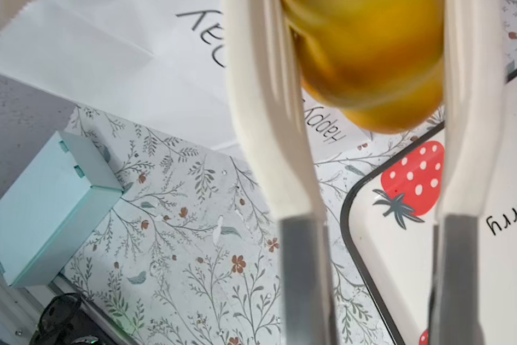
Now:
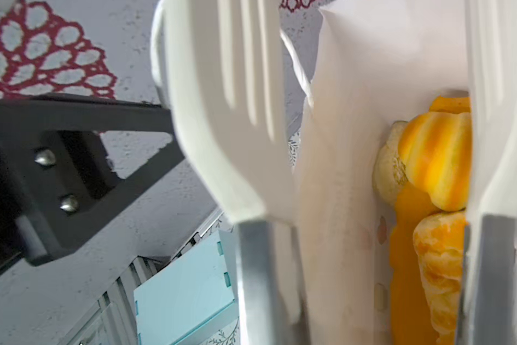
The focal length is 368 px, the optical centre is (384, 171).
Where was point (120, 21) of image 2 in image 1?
out of view
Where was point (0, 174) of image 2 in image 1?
moved
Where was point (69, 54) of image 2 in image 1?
out of view
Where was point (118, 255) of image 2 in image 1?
out of view
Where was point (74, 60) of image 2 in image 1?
out of view
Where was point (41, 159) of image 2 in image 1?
out of view
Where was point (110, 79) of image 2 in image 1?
out of view
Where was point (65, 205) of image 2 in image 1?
out of view
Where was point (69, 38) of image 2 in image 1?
out of view
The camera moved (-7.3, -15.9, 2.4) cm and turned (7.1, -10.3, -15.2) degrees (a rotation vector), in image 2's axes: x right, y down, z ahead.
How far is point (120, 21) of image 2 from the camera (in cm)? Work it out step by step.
Match in image 1: out of view, so can't triangulate
Depth by eye: about 42.5 cm
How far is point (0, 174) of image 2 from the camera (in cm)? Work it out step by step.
Match in image 1: it moved, so can't triangulate
Depth by eye: about 15.2 cm
